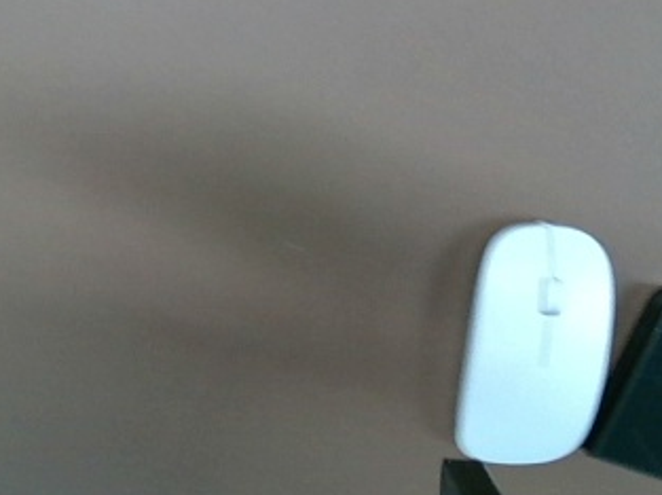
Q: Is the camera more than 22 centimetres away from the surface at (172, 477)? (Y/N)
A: Y
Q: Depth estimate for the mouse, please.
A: Depth: 36.2 centimetres.
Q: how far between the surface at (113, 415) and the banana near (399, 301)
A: I can't answer that: there isn't a banana in the photo.
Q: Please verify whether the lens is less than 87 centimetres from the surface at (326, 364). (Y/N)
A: Y
